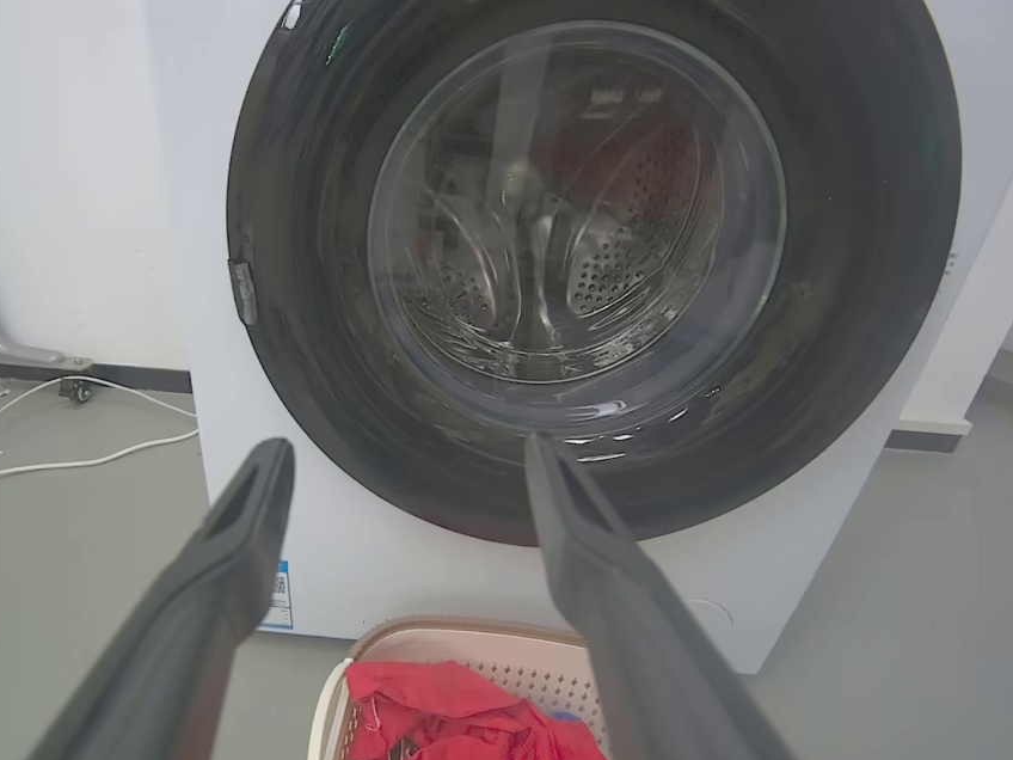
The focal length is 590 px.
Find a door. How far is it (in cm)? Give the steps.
Pixel: (871, 238)
Endpoints: (229, 272), (941, 272)
Size in pixels = 941 − 229 = 712 px
Physical size ≈ 48.4 cm
Distance from the camera = focal length × physical size ÷ size in pixels = 590 × 48.4 ÷ 712 = 40.1 cm
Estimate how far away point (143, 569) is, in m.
0.779
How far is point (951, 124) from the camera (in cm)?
33.2
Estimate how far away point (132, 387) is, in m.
1.186
